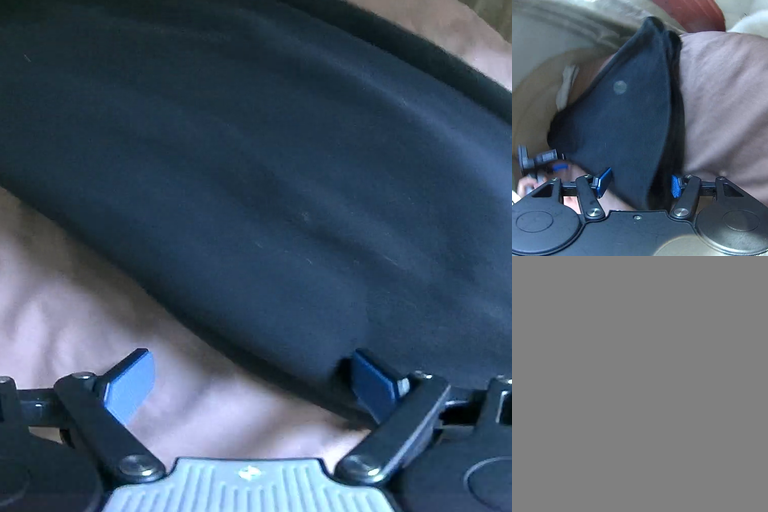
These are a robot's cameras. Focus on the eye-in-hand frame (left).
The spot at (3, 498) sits 1.7 in from the camera.
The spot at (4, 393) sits 3.2 in from the camera.
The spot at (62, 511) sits 1.8 in from the camera.
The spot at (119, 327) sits 6.9 in from the camera.
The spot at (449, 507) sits 1.8 in from the camera.
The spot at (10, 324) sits 6.5 in from the camera.
